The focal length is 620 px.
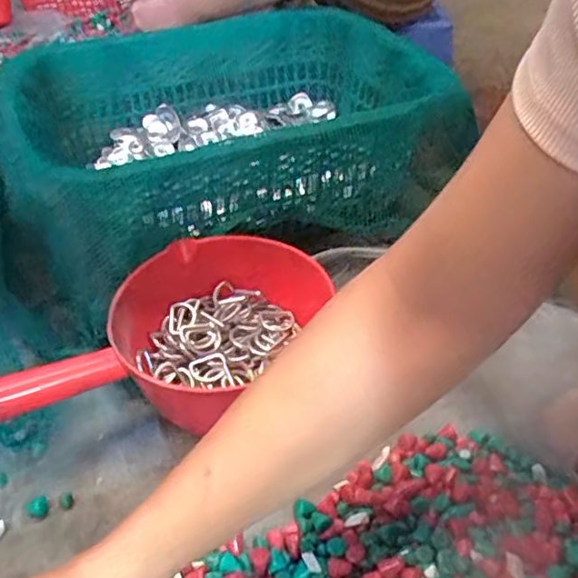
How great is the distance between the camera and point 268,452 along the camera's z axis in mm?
319

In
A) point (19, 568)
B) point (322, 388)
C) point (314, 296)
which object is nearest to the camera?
point (322, 388)

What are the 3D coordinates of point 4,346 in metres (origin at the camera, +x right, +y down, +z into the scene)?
(-0.250, 0.051, 0.545)

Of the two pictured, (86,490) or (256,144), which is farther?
(256,144)

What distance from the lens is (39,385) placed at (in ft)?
1.492

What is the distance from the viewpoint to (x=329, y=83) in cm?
88.8

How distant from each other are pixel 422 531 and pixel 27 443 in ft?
1.050

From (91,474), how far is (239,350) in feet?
0.536

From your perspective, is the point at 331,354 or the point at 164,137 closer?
the point at 331,354

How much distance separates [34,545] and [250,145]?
1.235 ft

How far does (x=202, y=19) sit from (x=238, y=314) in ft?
1.579

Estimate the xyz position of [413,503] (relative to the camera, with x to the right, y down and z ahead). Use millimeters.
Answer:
(91, 157, 451)

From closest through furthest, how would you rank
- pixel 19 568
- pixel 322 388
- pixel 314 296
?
1. pixel 322 388
2. pixel 19 568
3. pixel 314 296

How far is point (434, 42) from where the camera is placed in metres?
1.111

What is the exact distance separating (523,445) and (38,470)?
0.390 m

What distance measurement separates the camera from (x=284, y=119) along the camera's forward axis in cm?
84.7

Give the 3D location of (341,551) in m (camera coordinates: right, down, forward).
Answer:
(0.037, 0.184, 0.435)

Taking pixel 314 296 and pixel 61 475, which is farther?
pixel 314 296

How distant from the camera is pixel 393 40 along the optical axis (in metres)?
0.786

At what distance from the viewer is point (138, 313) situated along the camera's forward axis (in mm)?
565

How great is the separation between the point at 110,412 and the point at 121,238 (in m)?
0.167

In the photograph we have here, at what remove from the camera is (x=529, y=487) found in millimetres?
461

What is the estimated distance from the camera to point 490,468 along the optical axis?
1.577ft
